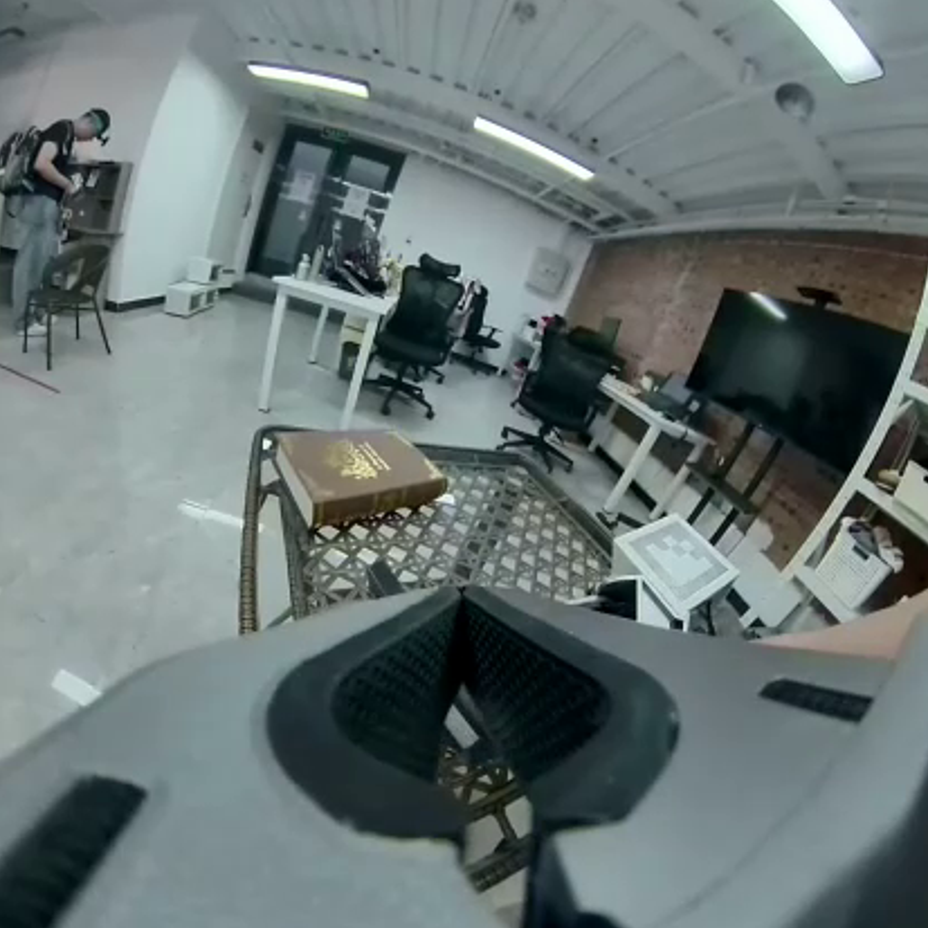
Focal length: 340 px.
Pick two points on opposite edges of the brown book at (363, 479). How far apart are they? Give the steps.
Real span ≈ 22.9 cm
Endpoints: (284, 479), (446, 479)
Span in the image = 446 - 284 = 162 px
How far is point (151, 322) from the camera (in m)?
2.304
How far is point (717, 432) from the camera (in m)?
2.091
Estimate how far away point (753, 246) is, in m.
2.073
